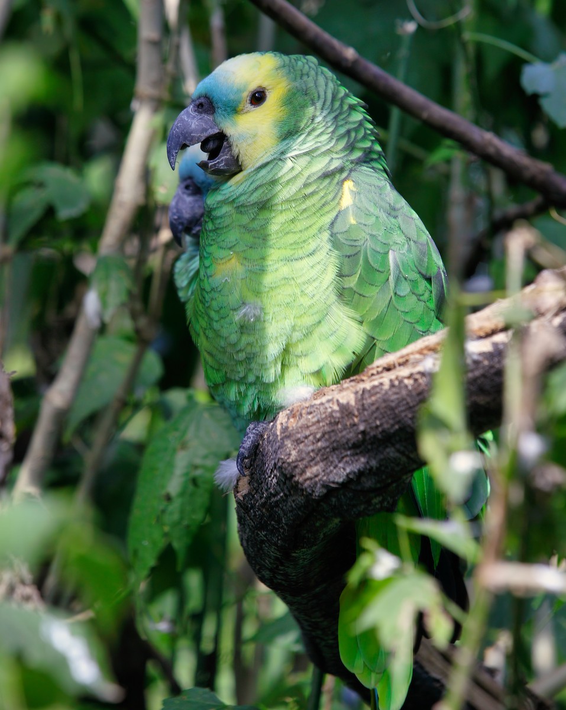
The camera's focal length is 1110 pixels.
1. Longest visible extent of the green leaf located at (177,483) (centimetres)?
Approx. 11.5 centimeters
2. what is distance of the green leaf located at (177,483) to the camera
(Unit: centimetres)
Approx. 67.6 centimeters
